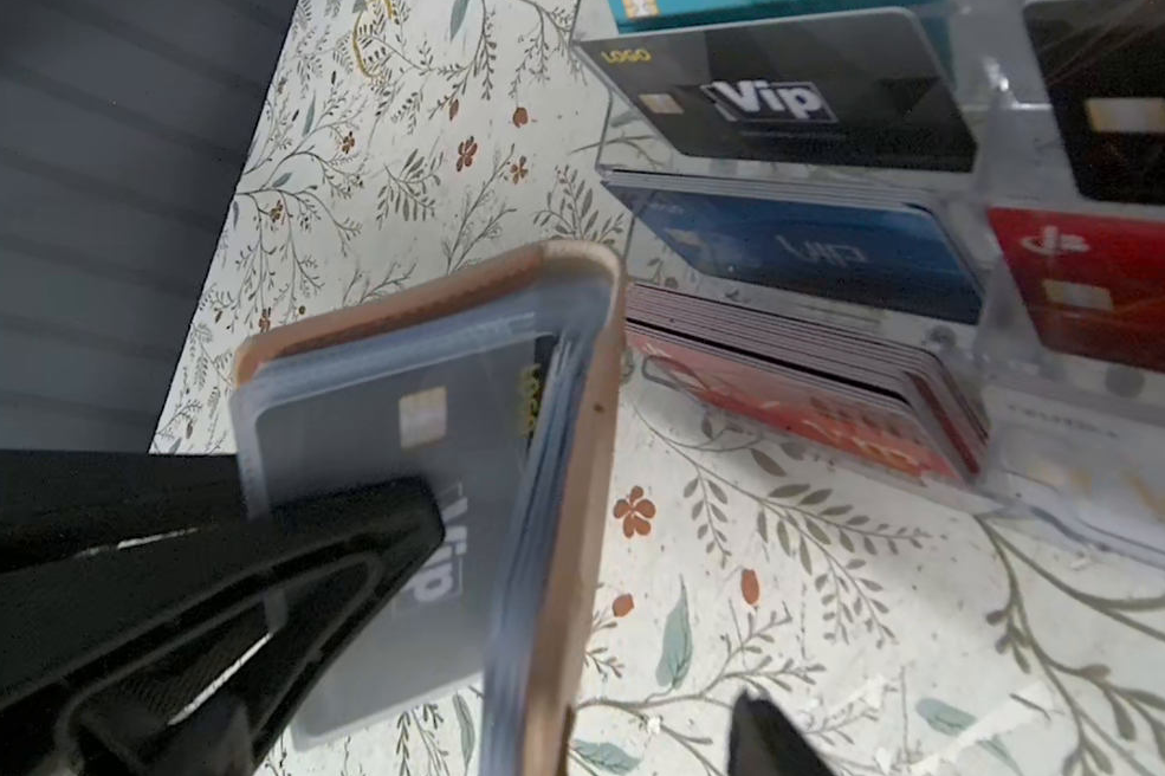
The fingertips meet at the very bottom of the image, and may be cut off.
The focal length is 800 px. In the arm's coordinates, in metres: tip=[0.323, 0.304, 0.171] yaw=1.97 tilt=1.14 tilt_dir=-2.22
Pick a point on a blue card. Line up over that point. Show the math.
Blue card: at (821, 250)
Where the gripper would land: (962, 712)
Gap right in the image ≈ 0.010 m, ignoring height (the point only appears left of the landing spot because of the viewpoint)
Gap up in the image ≈ 0.094 m
Image right, in the arm's axes = (cos(yaw), sin(yaw)) = (cos(1.97), sin(1.97)) = (-0.389, 0.921)
Image up, in the arm's axes = (-sin(yaw), cos(yaw)) = (-0.921, -0.389)
Move = gap right × image right + gap up × image up = 0.010 × (-0.389, 0.921) + 0.094 × (-0.921, -0.389) = (-0.090, -0.027) m
Goal = tip + move = (0.323, 0.304) + (-0.090, -0.027) = (0.233, 0.277) m
Length of the move = √((-0.090)² + (-0.027)²) = 0.094 m
Lined up already (within 0.02 m)? 0.094 ≥ 0.02, so no
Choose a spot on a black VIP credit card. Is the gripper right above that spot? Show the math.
Black VIP credit card: at (806, 86)
Where the gripper would land: (962, 712)
Gap right in the image ≈ 0.023 m, ignoring height (the point only appears left of the landing spot because of the viewpoint)
Gap up in the image ≈ 0.119 m
Image right, in the arm's axes = (cos(yaw), sin(yaw)) = (cos(1.97), sin(1.97)) = (-0.389, 0.921)
Image up, in the arm's axes = (-sin(yaw), cos(yaw)) = (-0.921, -0.389)
Move = gap right × image right + gap up × image up = 0.023 × (-0.389, 0.921) + 0.119 × (-0.921, -0.389) = (-0.119, -0.025) m
Goal = tip + move = (0.323, 0.304) + (-0.119, -0.025) = (0.204, 0.279) m
Length of the move = √((-0.119)² + (-0.025)²) = 0.122 m
Lined up (within 0.02 m)? 0.122 ≥ 0.02, so no
